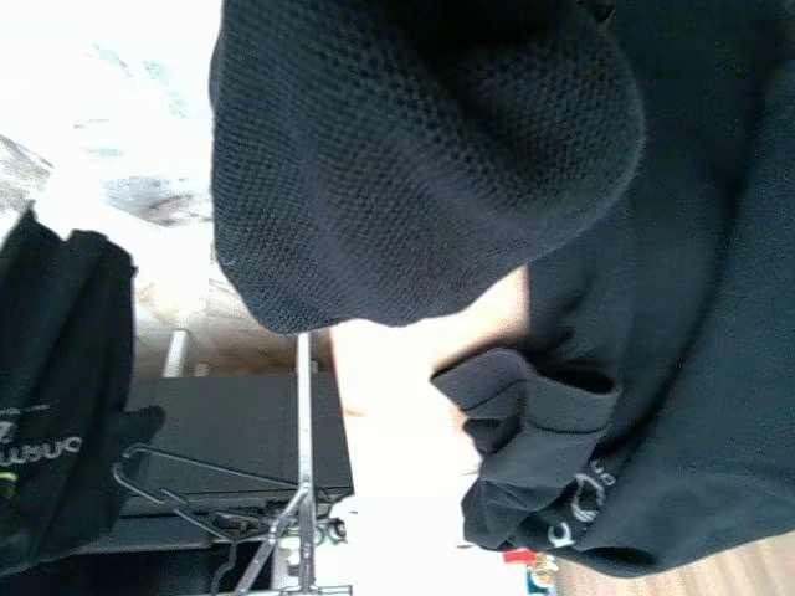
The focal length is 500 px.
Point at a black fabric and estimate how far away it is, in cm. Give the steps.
Pixel: (65, 291)
Edge pixels: (81, 232), (81, 544)
Size in the image = 544 - 232 = 312 px
Real size ≈ 54.0 cm
Depth = focal length · real size / size in the image = 500 · 54.0 / 312 = 86.5 cm
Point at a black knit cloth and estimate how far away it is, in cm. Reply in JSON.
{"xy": [413, 148], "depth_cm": 6.6}
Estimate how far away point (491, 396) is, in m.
0.239
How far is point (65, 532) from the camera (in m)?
0.733
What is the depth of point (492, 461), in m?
0.264
